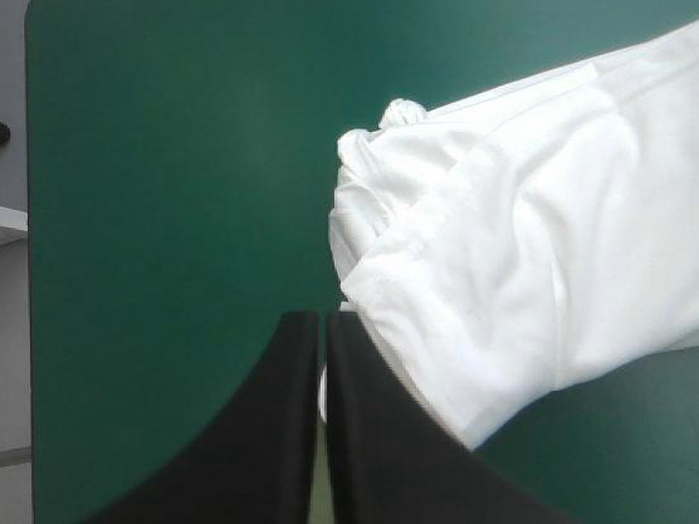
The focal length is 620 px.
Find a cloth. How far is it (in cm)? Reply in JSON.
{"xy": [582, 179], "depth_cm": 32.6}
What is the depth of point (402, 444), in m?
0.073
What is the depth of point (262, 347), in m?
0.423
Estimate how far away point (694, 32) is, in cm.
35.0
